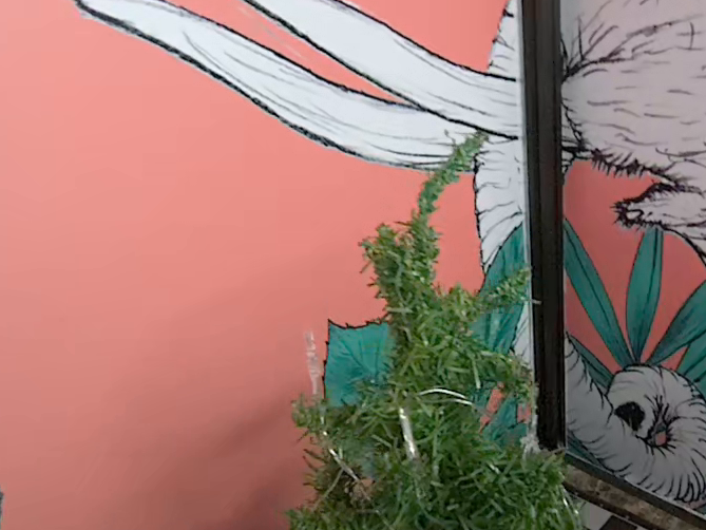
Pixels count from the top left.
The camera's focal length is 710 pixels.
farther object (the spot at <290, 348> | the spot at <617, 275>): the spot at <617, 275>
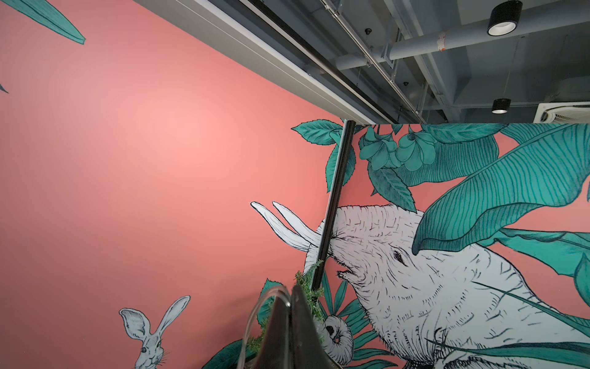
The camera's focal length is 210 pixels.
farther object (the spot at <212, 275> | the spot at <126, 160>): the spot at <212, 275>
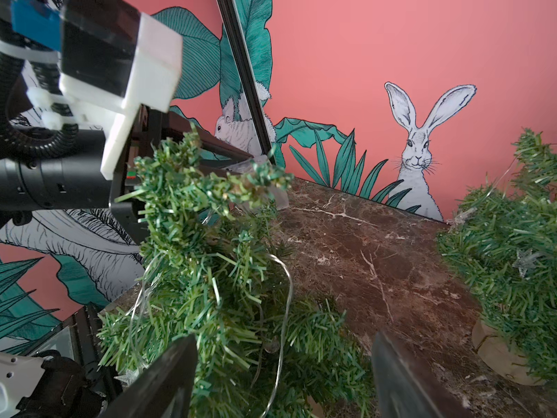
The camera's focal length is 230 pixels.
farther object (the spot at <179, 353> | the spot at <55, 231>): the spot at <55, 231>
